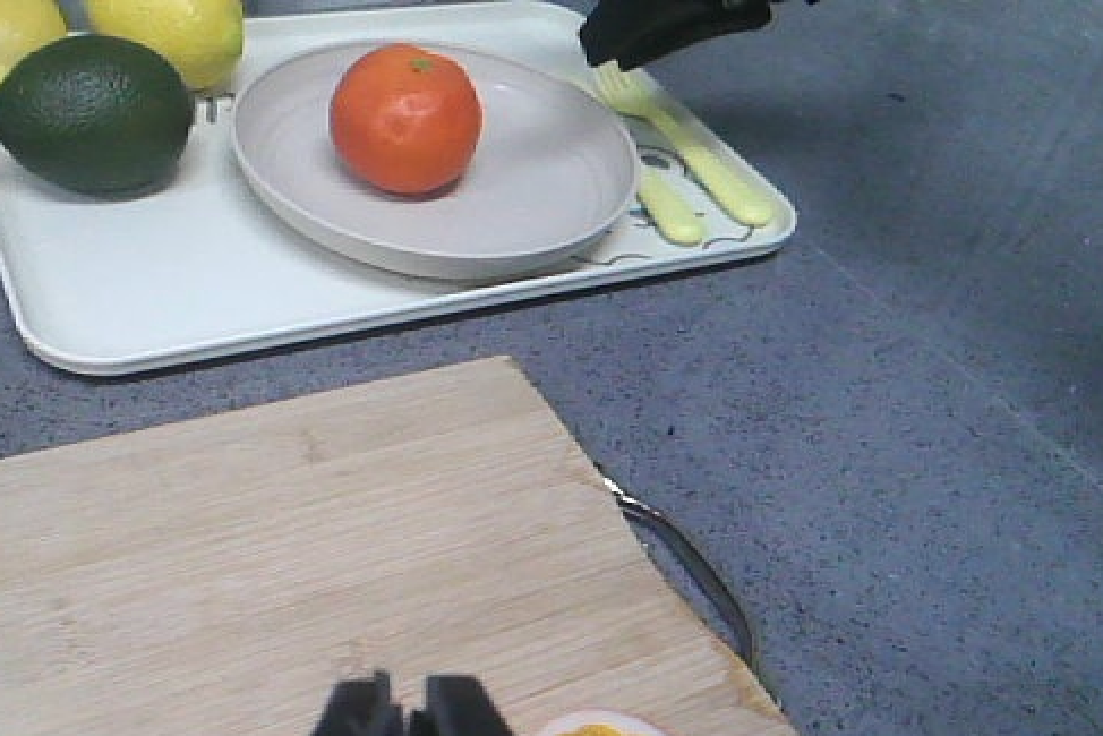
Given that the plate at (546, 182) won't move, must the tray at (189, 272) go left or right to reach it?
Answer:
right
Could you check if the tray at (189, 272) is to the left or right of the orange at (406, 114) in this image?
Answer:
left
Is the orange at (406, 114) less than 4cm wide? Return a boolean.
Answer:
false
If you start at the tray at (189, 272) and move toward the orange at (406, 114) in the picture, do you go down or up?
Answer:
up
